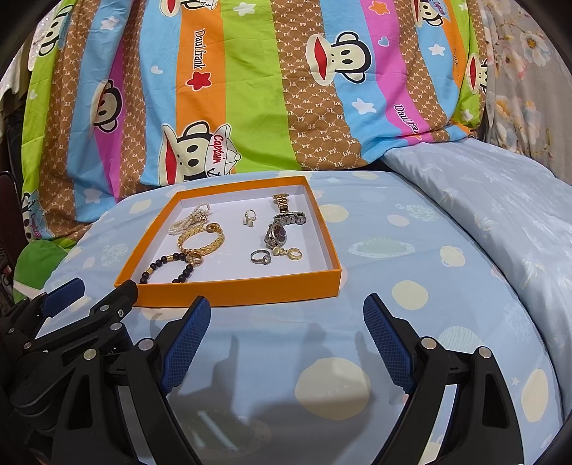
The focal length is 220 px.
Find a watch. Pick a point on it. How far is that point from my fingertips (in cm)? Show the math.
Where the fingertips would meet: pixel (289, 301), depth ≈ 12.9 cm
Watch: pixel (275, 236), depth ≈ 23.5 cm
Ahead = object depth - fingertip depth = 23.5 - 12.9 = 10.6 cm
Right of the fingertips ≈ -1.4 cm
Down from the fingertips ≈ -4.1 cm
Total distance = √(ahead² + right² + down²) = √(10.6² + (-1.4)² + (-4.1)²) = 11.5 cm
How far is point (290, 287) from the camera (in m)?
0.168
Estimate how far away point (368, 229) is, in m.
0.254
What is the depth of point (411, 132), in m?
0.455
